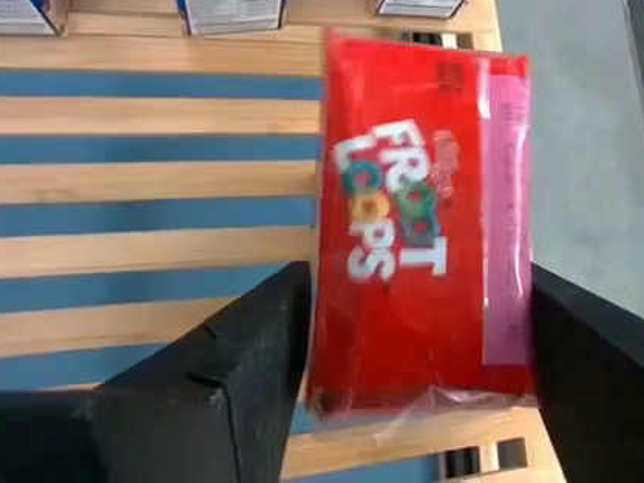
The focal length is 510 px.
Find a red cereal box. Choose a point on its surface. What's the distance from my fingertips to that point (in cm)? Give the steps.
Where the fingertips would meet: at (422, 289), depth ≈ 10.9 cm
Red cereal box: at (399, 341), depth ≈ 8.8 cm
Forward = object depth − fingertip depth = 8.8 − 10.9 = -2.1 cm
Right of the fingertips ≈ -0.6 cm
Down from the fingertips ≈ 0.6 cm
Straight-line distance = √(forward² + right² + down²) = √((-2.1)² + (-0.6)² + 0.6²) = 2.3 cm
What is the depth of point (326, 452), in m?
0.192
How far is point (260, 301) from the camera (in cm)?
8.4
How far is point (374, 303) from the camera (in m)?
0.088
